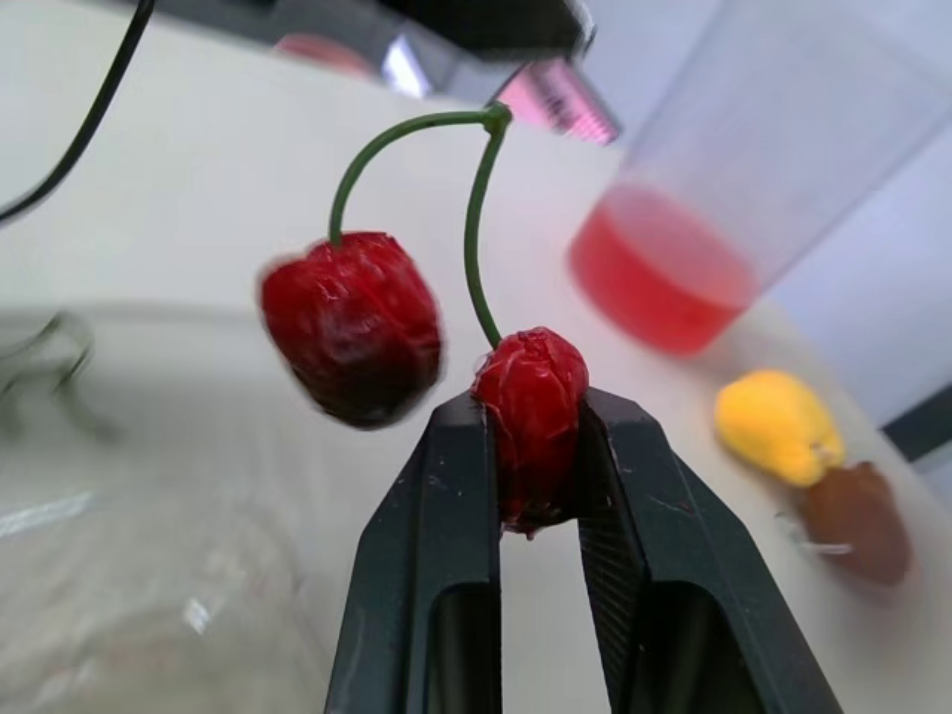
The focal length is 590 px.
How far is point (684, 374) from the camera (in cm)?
48.5
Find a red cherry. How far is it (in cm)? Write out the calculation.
Pixel: (348, 308)
Edges: (312, 249), (406, 409)
Size in pixels = √((406 - 312)² + (409 - 249)²) = 186 px
True size ≈ 2.8 cm
Depth = focal length × true size / size in pixels = 590 × 2.8 / 186 = 8.9 cm
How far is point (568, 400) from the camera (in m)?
0.084
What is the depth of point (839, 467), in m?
0.420
